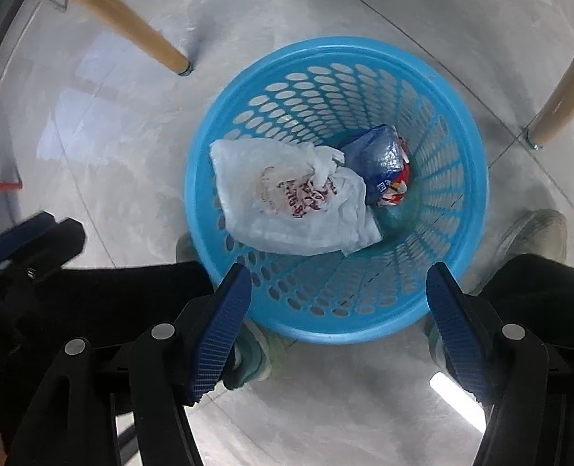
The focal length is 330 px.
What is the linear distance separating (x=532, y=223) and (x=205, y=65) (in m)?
0.656

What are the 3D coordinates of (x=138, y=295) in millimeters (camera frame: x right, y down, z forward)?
(-185, 81, 368)

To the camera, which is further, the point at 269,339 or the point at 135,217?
the point at 135,217

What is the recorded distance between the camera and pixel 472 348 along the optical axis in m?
0.071

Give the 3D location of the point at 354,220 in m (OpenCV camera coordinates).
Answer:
(0.078, -0.015, 0.372)

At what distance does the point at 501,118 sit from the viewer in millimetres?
407

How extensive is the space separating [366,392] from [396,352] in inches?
3.94

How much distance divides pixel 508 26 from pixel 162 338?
0.624 m

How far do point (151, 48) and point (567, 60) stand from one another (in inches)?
29.02

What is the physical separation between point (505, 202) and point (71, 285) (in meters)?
0.600

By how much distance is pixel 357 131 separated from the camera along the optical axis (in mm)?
471

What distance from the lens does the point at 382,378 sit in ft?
1.693

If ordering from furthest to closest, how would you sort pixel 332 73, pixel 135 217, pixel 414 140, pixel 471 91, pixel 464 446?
pixel 135 217 → pixel 464 446 → pixel 471 91 → pixel 414 140 → pixel 332 73

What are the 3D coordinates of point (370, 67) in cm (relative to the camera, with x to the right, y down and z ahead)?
(7.4, -15.1, 26.3)

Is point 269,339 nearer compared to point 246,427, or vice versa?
point 269,339

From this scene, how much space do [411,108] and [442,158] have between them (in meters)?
0.061

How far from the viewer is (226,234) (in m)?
0.338

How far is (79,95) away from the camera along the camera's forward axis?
0.757 m

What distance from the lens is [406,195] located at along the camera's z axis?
460 millimetres

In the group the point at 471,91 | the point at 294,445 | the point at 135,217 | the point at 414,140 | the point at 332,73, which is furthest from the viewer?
the point at 135,217

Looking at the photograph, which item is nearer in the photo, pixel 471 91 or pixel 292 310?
pixel 292 310

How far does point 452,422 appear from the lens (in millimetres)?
477

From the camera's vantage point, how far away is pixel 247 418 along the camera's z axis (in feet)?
2.069
